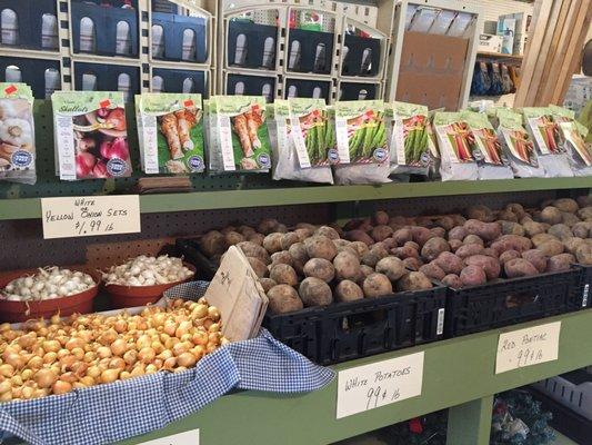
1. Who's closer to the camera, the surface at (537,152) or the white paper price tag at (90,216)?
Looks like the white paper price tag at (90,216).
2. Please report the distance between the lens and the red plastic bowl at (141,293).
Around 189.1 cm.
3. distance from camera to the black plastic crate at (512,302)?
Close to 198.0 cm.
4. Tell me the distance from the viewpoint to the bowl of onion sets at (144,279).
Maybe 191.2 cm.
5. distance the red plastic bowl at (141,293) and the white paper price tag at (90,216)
22.4 cm
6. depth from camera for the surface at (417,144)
Maybe 224.6 cm.
